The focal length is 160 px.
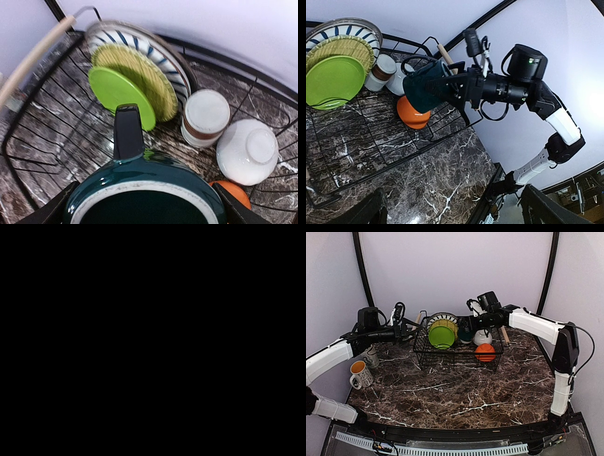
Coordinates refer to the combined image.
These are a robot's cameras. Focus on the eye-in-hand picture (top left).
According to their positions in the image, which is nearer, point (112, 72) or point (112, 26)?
point (112, 26)

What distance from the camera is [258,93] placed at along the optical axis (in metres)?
0.31

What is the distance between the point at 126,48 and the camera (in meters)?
0.19

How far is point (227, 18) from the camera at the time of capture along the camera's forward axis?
25.3cm

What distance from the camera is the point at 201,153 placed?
11.36 inches

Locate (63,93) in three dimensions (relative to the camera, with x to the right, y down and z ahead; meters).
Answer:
(-0.235, -0.053, 0.423)

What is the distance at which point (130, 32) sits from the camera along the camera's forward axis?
0.17 m

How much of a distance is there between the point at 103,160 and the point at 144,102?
16.8 centimetres

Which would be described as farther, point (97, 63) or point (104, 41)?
point (97, 63)

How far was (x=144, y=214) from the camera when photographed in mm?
60

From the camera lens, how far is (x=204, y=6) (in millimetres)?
259

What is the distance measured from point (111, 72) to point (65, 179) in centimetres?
26.7

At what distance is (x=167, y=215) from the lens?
59 millimetres

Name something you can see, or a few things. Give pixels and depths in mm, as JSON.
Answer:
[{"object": "pale cup", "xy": [205, 116], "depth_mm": 204}, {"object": "white bowl", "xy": [247, 150], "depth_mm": 192}, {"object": "striped plate", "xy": [140, 39], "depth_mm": 187}, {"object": "green mug", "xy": [142, 175], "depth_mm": 59}]

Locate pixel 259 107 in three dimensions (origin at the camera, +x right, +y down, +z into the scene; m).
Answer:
(0.260, -0.011, 0.296)

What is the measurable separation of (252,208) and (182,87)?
0.27 meters

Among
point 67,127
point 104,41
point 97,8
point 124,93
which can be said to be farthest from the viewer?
point 97,8

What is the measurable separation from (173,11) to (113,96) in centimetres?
23.5
